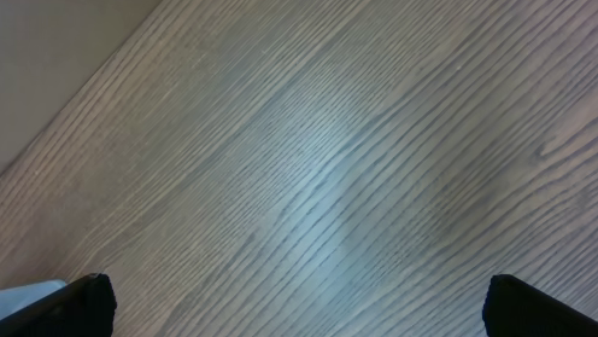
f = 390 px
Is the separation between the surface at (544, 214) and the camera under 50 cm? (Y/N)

Y

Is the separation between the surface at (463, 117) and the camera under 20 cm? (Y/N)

N

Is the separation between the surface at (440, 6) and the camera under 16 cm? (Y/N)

N

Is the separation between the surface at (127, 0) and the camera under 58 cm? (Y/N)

Y

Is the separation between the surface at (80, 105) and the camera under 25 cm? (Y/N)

N

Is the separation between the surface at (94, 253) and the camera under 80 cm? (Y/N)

Y

